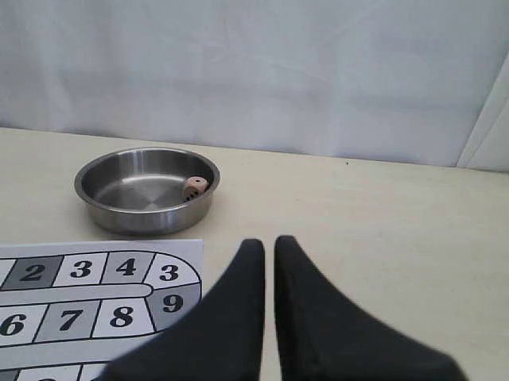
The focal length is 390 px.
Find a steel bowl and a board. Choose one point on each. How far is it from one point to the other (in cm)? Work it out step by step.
Steel bowl: pixel (130, 188), depth ≈ 55.9 cm
Board: pixel (82, 302), depth ≈ 37.5 cm
Gap in the image plane ≈ 10.2 cm
Depth gap = 55.9 − 37.5 = 18.4 cm
Total distance = √(gap in the image plane² + depth gap²) = √(10.2² + 18.4²) = 21.0 cm
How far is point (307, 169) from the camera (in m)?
0.667
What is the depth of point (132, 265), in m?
0.422
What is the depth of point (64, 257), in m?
0.427
